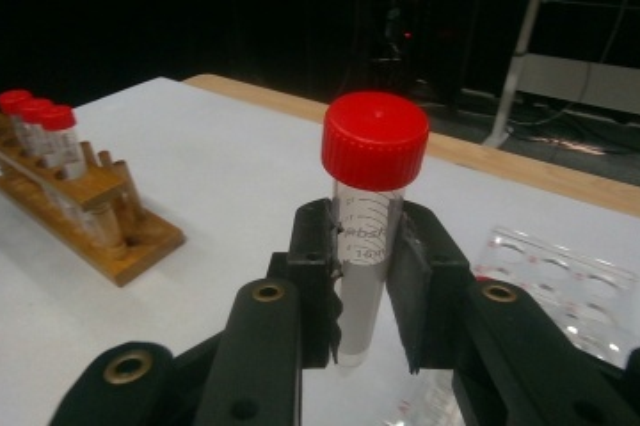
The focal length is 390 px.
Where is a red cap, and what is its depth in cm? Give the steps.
Location: (374, 121)
Edges: (324, 137), (423, 145)
Size in pixels = √((423 - 324)² + (145 - 137)²) = 99 px
True size ≈ 1.7 cm
Distance = focal length · true size / size in pixels = 390 · 1.7 / 99 = 6.7 cm
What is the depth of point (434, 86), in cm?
193.9
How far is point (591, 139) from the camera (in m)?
1.718
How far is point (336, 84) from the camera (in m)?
1.670
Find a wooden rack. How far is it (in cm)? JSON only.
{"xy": [89, 210], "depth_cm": 26.3}
